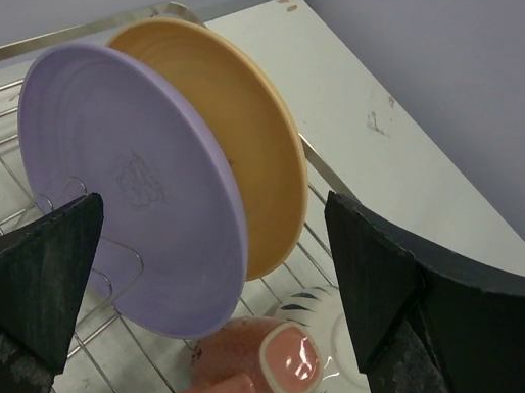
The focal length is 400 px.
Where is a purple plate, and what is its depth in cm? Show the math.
Position in the image: (104, 120)
Endpoints: (44, 54), (231, 313)
Span in pixels = √((231 - 44)² + (313 - 54)²) = 319 px
Physical span ≈ 18.1 cm
Depth = focal length × physical span / span in pixels = 400 × 18.1 / 319 = 22.7 cm
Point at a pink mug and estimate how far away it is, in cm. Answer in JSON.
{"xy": [272, 350], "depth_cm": 24.0}
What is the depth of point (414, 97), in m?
0.678
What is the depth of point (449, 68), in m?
0.623
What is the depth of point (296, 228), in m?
0.241
